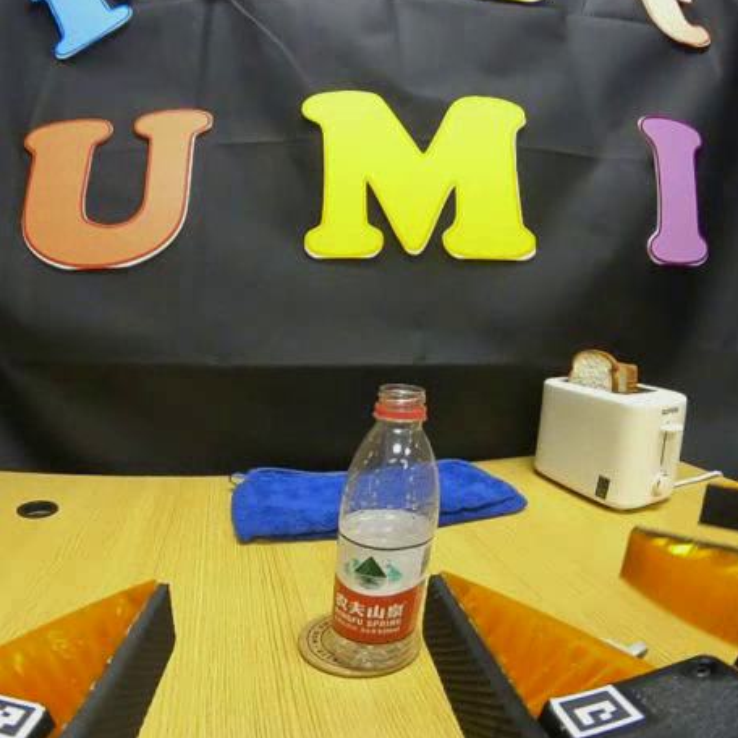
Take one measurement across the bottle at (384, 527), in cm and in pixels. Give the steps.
Physical size ≈ 5.7 cm
Endpoints: (338, 522), (433, 534)
Size in the image = √((433 - 338)² + (534 - 522)²) = 96 px
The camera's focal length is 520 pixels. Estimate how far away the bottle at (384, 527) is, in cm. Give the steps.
Depth = focal length · physical size / size in the image = 520 · 5.7 / 96 = 30.9 cm
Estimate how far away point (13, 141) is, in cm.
63.9
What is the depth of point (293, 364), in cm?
67.4
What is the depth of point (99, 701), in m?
0.081
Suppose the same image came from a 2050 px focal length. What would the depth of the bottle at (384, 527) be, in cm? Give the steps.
Depth = focal length · physical size / size in the image = 2050 · 5.7 / 96 = 121.7 cm
